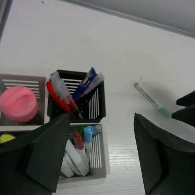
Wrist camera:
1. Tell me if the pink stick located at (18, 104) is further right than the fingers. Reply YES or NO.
NO
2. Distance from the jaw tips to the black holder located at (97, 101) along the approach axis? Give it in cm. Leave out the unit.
8.4
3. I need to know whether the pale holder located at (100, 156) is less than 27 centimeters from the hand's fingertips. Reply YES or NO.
YES
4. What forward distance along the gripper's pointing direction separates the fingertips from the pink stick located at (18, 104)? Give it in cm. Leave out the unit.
3.5
